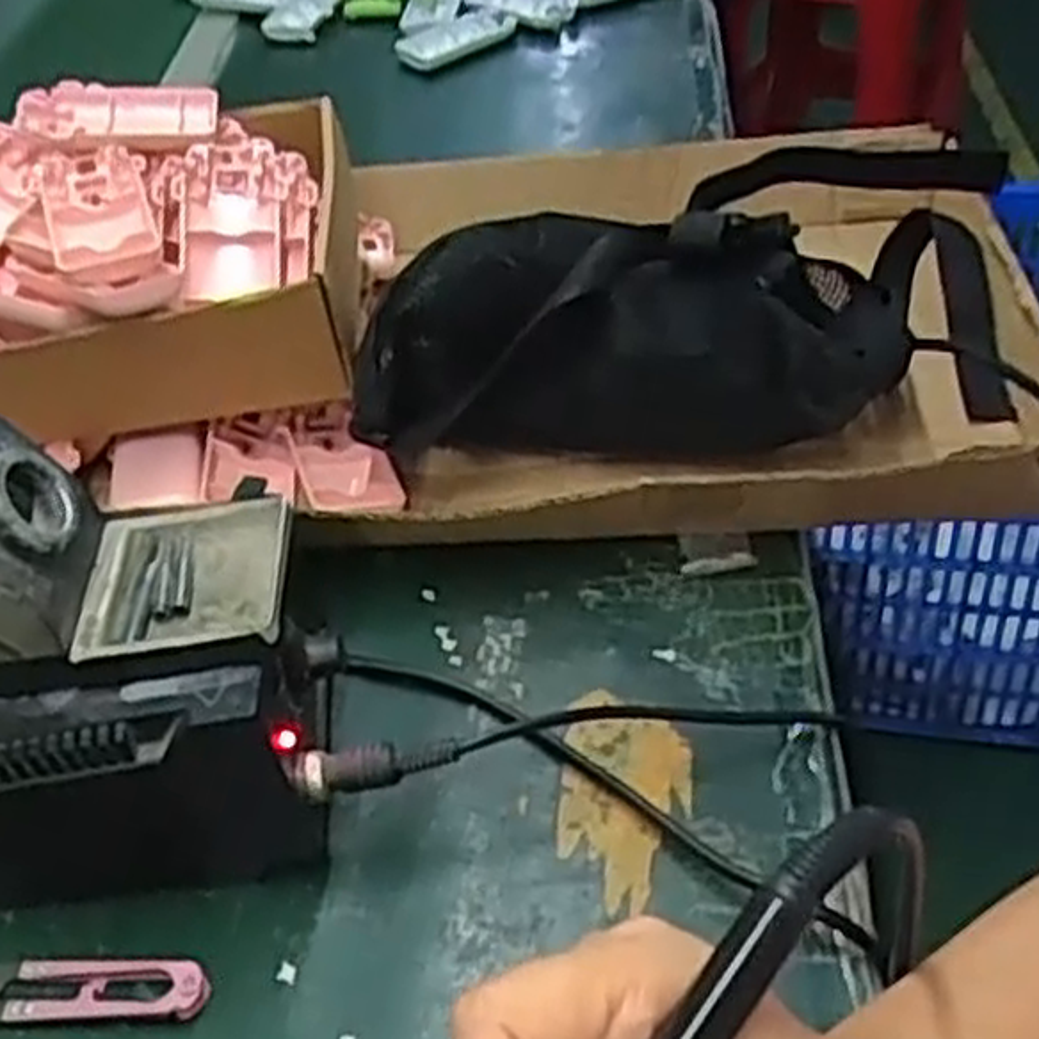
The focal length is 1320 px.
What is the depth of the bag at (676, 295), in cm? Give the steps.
Edge pixels: (384, 291), (971, 283)
Actual size ≈ 29.6 cm
Apparent size = √((971 - 384)² + (291 - 283)²) = 587 px
Depth = focal length · actual size / apparent size = 1320 · 29.6 / 587 = 66.6 cm
